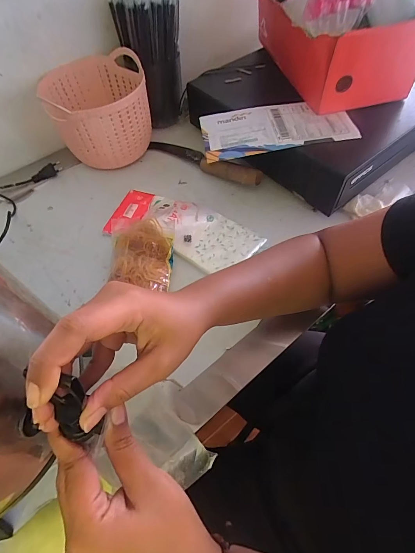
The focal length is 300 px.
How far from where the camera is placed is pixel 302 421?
0.481 m

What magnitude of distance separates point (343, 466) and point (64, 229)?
0.568 meters

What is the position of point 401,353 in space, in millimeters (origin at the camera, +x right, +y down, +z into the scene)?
(299, 119, 469)

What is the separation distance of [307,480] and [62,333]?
44.4cm

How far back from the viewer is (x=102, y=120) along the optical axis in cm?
48.0

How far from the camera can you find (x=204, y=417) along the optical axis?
1.951 feet

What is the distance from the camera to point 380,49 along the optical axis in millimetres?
419

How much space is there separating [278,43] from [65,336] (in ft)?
1.968

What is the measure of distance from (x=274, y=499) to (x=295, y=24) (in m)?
0.674

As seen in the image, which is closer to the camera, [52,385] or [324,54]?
[52,385]

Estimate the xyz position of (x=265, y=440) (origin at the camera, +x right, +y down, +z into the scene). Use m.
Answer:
(0.090, 0.256, 0.473)

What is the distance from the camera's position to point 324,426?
1.553 feet

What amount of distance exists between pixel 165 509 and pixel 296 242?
0.968 feet

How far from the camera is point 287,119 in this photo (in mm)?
487

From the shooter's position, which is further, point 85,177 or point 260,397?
point 85,177

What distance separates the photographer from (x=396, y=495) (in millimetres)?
407

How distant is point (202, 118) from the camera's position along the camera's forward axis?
504 mm

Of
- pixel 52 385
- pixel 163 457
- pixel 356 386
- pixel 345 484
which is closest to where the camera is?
pixel 52 385

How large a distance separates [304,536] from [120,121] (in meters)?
0.655

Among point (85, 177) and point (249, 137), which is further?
point (85, 177)

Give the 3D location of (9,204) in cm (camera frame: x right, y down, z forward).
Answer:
(-35.5, -13.0, 54.5)

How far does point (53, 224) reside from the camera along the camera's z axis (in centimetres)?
51.6

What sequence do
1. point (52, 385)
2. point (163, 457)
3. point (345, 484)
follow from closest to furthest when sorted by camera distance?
point (52, 385) → point (345, 484) → point (163, 457)
